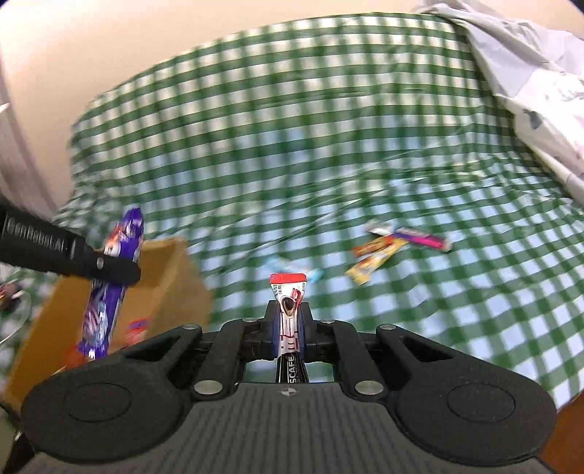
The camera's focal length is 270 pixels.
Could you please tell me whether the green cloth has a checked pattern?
Yes, it does.

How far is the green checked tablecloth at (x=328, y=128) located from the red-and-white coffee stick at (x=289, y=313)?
57.4 cm

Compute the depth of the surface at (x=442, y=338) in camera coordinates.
30.5 cm

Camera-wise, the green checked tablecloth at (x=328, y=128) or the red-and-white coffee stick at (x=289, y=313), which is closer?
The red-and-white coffee stick

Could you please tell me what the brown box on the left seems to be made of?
It seems to be made of cardboard.

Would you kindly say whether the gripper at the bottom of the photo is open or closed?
It is closed around a slim red-and-white packet.

